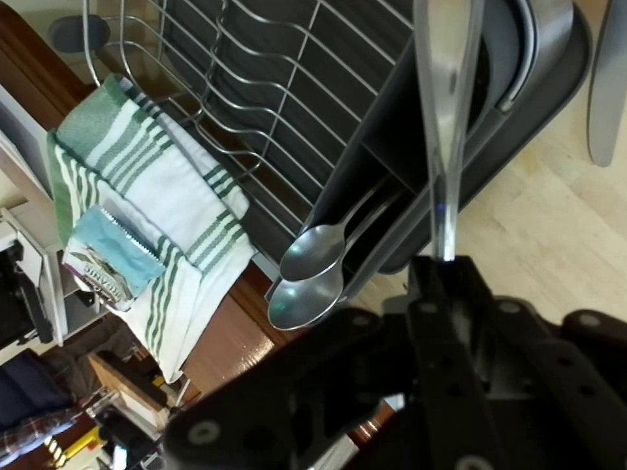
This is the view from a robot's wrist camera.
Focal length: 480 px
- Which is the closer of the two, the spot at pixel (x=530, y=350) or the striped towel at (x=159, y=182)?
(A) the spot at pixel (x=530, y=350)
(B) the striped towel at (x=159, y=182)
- A
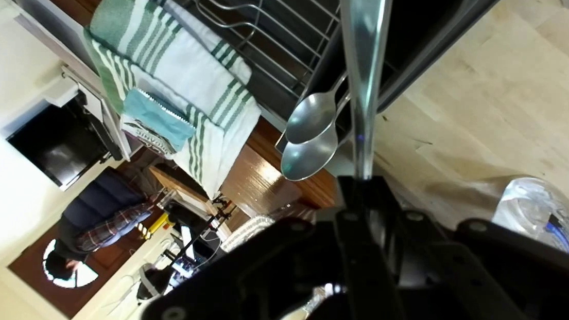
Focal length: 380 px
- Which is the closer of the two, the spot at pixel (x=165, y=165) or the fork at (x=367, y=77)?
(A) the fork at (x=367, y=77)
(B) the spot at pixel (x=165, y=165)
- A
